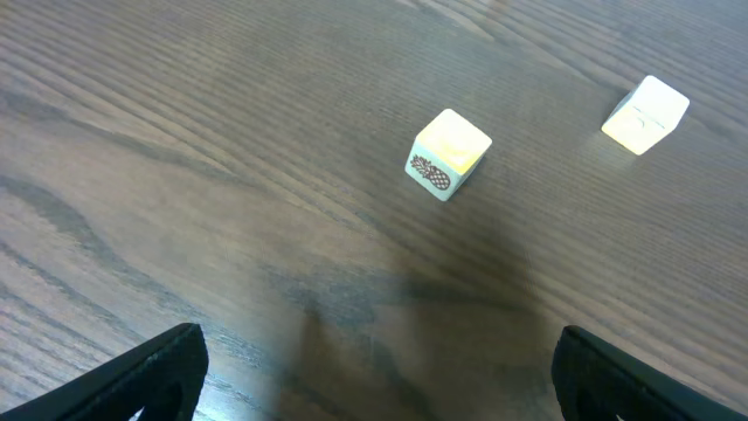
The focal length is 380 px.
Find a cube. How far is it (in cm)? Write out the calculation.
Pixel: (450, 146)
Opposite edges: (420, 183), (469, 122)
Span in pixels = √((469 - 420)² + (183 - 122)²) = 78 px
Actual span ≈ 4.0 cm
Distance = focal length × actual span / span in pixels = 380 × 4.0 / 78 = 19.5 cm
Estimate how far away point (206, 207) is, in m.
0.19
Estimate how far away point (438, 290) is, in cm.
18.4
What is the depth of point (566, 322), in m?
0.19
